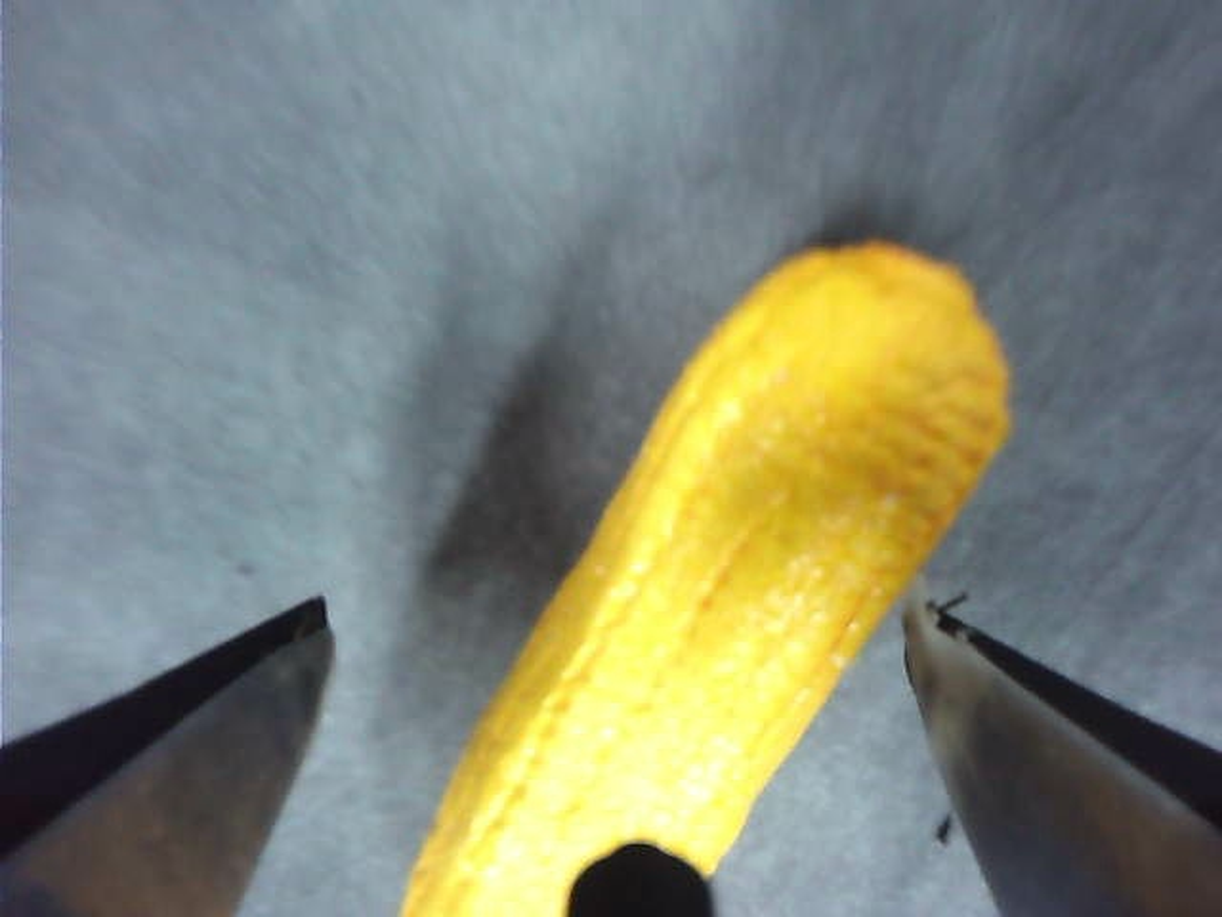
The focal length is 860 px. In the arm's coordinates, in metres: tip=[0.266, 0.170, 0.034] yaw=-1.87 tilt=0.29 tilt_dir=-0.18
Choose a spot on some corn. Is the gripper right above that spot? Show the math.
Corn: at (736, 612)
Where the gripper would land: (633, 662)
Offset right in the image ≈ 0.014 m
Offset up in the image ≈ 0.010 m
Image right, in the arm's axes = (cos(yaw), sin(yaw)) = (cos(-1.87), sin(-1.87)) = (-0.295, -0.956)
Image up, in the arm's axes = (-sin(yaw), cos(yaw)) = (0.956, -0.295)
Move = offset right · image right + offset up · image up = 0.014 · (-0.295, -0.956) + 0.010 · (0.956, -0.295) = (0.005, -0.016) m
New position = tip + move = (0.266, 0.170) + (0.005, -0.016) = (0.271, 0.154) m
Distance to move = √(0.005² + (-0.016)²) = 0.017 m
Lined up (within 0.02 m)? 0.017 < 0.02, so yes
